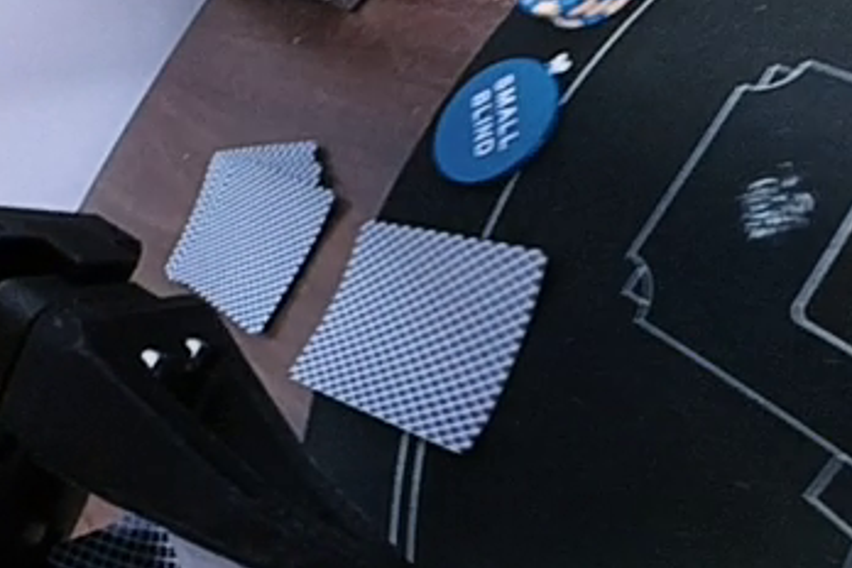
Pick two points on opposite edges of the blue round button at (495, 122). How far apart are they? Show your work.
True size ≈ 4.8 cm
Opposite edges: (436, 162), (555, 83)
Apparent size = √((555 - 436)² + (162 - 83)²) = 143 px
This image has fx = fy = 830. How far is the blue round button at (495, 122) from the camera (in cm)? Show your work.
Distance from the camera = focal length · true size / apparent size = 830 · 4.8 / 143 = 27.9 cm
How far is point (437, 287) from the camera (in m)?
0.257
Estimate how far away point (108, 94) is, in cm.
54.2
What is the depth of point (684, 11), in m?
0.231
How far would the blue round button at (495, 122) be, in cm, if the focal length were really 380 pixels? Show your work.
Distance from the camera = focal length · true size / apparent size = 380 · 4.8 / 143 = 12.8 cm
